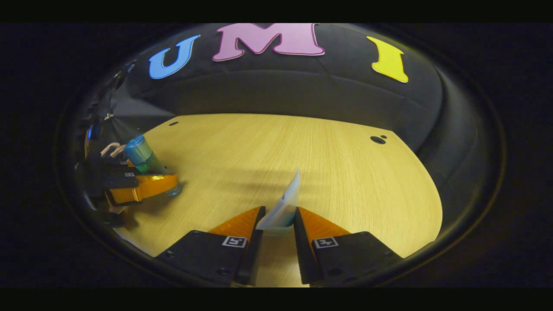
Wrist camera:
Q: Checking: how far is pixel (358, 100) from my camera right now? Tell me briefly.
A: Looks like 33.7cm.
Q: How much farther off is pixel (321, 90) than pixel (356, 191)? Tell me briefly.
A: Pixel (321, 90) is 16.6cm farther back.
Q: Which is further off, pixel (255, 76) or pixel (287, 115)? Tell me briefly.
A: Pixel (287, 115) is further.
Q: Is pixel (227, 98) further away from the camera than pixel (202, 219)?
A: yep
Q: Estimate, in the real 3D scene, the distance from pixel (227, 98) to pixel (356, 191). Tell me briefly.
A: That's roughly 57.7cm.
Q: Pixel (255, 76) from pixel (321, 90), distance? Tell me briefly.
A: I get 24.3cm.
